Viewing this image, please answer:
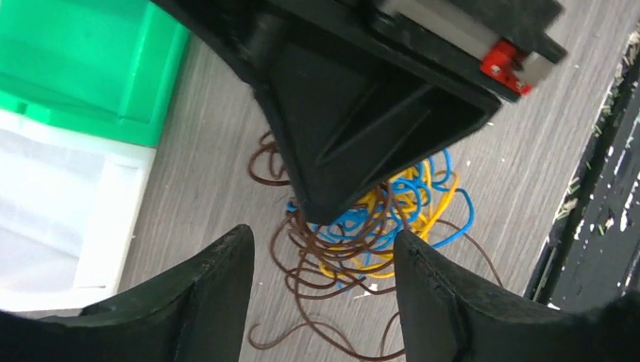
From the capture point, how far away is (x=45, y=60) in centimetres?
31.9

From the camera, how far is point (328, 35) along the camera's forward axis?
9.8 centimetres

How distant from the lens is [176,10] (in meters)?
0.076

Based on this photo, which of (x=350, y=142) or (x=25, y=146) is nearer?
(x=350, y=142)

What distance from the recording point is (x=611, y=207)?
26.8 cm

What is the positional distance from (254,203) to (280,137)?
0.197 metres

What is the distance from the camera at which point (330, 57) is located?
0.339 feet

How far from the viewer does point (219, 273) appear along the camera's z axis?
0.339 feet

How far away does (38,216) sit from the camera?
33.1cm

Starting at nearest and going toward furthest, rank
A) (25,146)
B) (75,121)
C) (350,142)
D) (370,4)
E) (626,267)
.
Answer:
(370,4) → (350,142) → (75,121) → (626,267) → (25,146)

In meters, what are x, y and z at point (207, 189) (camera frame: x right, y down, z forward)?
(-0.085, 0.006, 0.309)

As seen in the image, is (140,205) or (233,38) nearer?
(233,38)

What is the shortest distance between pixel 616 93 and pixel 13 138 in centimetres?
44.7

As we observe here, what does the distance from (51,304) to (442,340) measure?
0.915 ft

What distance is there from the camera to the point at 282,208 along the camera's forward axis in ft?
0.988

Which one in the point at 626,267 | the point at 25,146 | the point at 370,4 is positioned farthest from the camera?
the point at 25,146

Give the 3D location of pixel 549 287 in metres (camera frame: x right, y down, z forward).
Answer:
(0.160, 0.074, 0.277)

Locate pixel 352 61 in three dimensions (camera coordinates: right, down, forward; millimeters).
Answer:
(8, -31, 106)

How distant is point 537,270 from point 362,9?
26.3 cm

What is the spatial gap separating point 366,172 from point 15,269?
28.0 centimetres

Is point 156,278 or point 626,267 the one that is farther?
point 626,267

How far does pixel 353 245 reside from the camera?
26.9 cm

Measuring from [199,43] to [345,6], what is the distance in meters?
0.252
